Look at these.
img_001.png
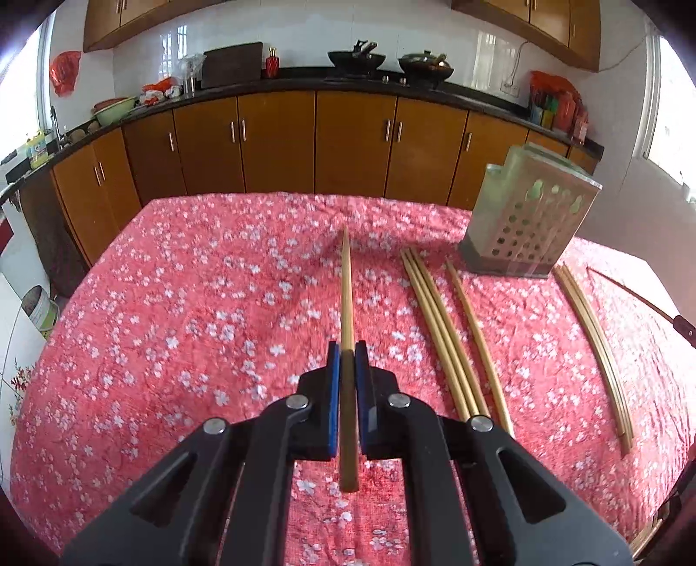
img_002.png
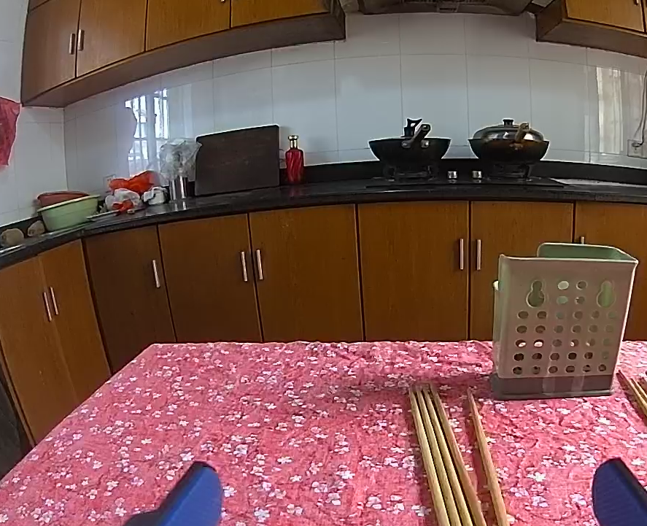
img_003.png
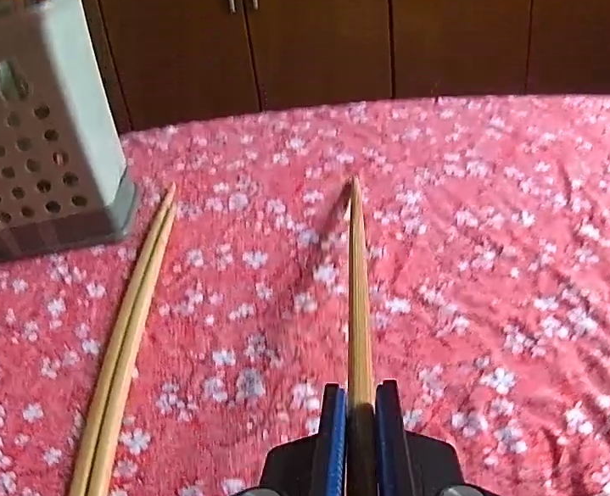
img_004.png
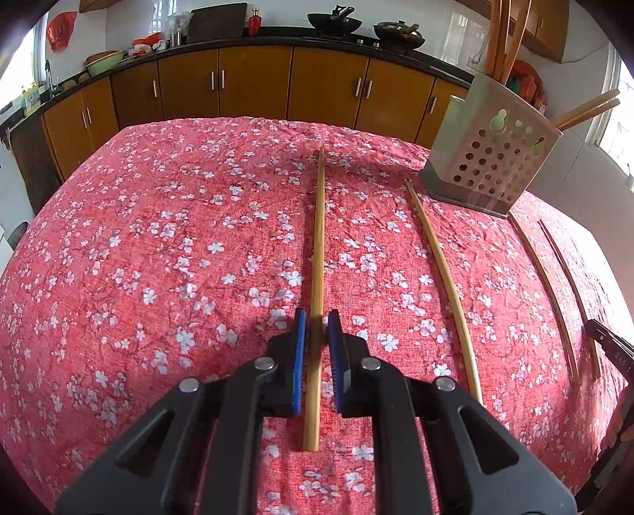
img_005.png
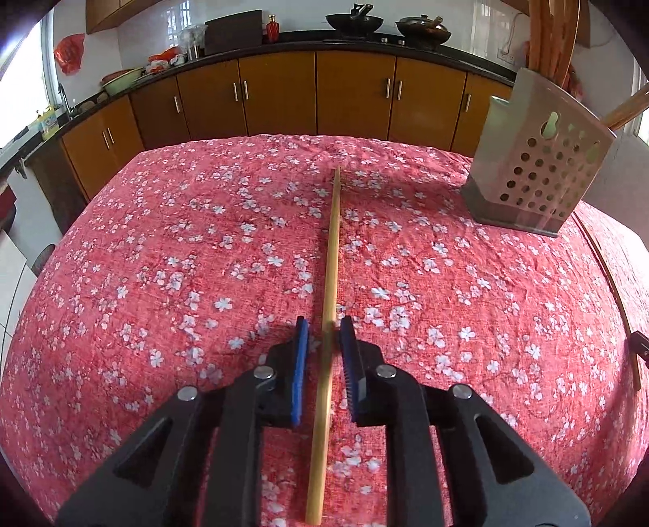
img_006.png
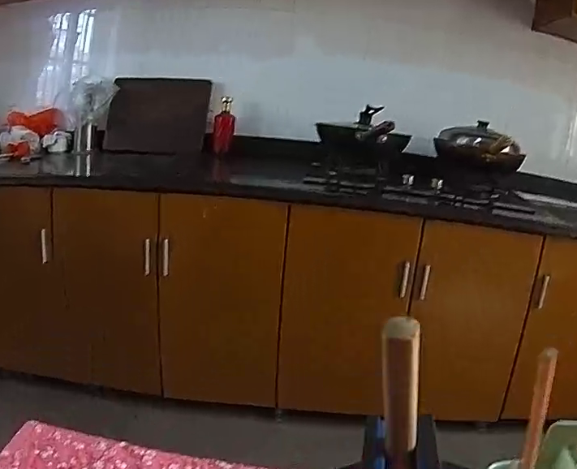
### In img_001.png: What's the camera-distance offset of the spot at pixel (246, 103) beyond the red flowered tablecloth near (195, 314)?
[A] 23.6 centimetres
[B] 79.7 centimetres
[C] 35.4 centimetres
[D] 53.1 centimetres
B

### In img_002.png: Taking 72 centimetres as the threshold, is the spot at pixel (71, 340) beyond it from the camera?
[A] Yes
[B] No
A

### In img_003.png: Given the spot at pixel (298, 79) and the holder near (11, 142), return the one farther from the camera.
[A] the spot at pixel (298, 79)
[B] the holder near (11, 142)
A

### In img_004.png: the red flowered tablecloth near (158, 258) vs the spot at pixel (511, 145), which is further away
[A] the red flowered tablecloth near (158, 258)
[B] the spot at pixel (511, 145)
B

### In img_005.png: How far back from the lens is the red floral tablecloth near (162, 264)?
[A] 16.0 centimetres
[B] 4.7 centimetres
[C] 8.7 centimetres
A

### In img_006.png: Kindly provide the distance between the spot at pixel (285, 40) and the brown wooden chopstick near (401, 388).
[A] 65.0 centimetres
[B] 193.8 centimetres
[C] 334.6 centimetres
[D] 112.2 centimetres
B

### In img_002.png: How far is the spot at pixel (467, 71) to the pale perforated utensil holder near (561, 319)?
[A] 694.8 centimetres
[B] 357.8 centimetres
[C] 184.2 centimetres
C

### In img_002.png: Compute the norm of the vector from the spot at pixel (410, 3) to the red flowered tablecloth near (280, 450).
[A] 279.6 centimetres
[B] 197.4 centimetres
B

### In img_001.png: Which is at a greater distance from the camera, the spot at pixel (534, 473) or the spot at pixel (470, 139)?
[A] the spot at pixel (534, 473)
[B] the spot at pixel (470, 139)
B

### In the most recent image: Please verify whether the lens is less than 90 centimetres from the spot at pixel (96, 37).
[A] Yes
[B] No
B

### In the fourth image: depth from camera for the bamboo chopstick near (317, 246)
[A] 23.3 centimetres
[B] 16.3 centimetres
B

